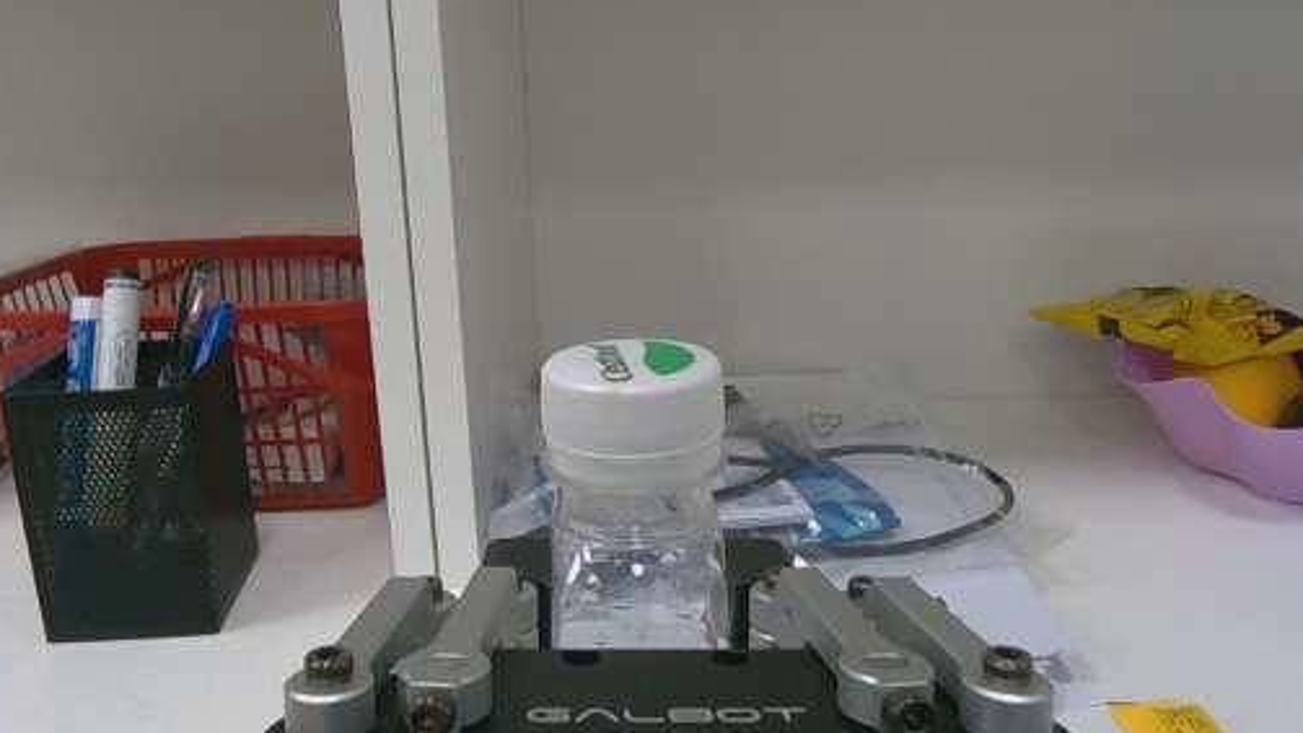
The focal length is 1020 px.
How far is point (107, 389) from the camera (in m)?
0.391
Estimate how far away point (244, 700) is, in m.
0.376
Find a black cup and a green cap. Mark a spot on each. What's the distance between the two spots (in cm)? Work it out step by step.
Black cup: pixel (125, 496), depth ~ 40.3 cm
Green cap: pixel (633, 397), depth ~ 17.7 cm
Gap in the image plane ~ 19.8 cm
Depth gap = 40.3 - 17.7 = 22.6 cm
Distance = sqrt(gap in the image plane**2 + depth gap**2) = sqrt(19.8**2 + 22.6**2) = 30.0 cm
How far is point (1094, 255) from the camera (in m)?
0.623
